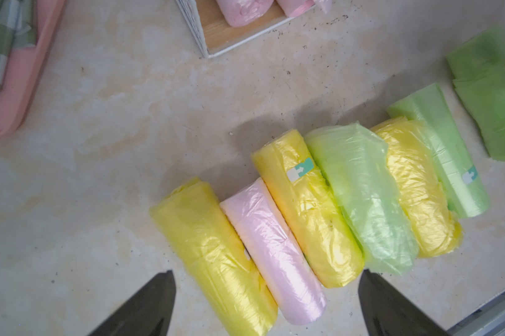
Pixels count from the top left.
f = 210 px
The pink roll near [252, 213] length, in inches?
4.8 inches
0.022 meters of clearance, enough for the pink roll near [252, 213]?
no
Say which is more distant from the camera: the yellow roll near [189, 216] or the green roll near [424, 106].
the green roll
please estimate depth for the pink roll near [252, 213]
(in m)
0.179 meters
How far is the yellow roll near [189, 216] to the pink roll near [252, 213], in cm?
5.2 centimeters
